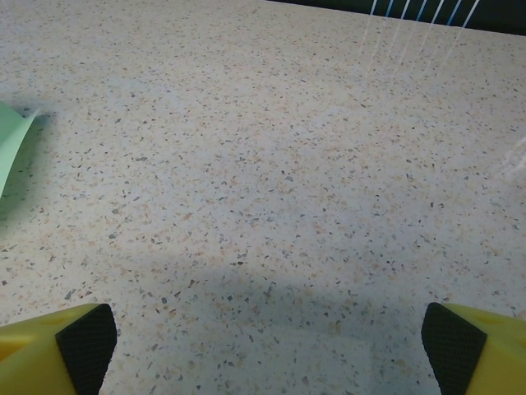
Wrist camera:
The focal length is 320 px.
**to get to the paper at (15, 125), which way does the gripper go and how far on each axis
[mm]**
179 millimetres left, 20 millimetres up and 157 millimetres forward, relative to the hand.

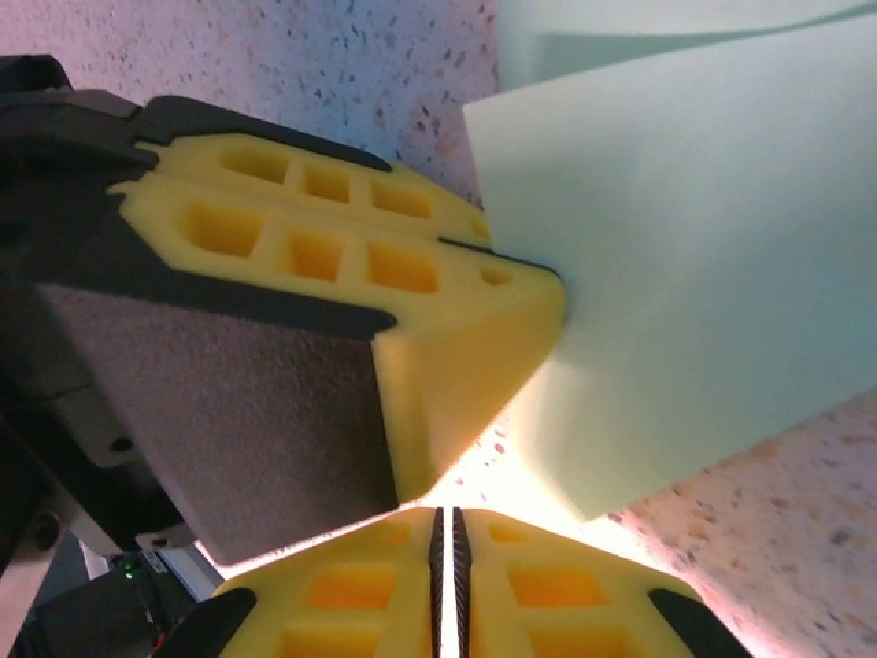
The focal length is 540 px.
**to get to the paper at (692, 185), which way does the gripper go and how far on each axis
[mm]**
34 millimetres right, 58 millimetres up and 9 millimetres forward, relative to the hand.

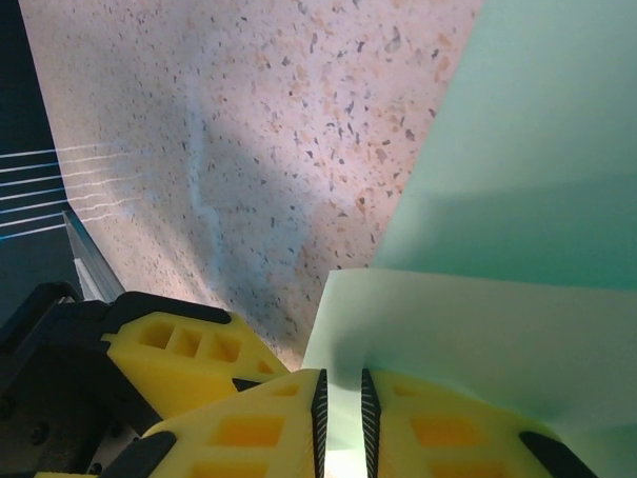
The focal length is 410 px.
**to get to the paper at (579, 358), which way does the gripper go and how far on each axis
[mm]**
39 millimetres right, 24 millimetres up and 16 millimetres back, relative to the hand.

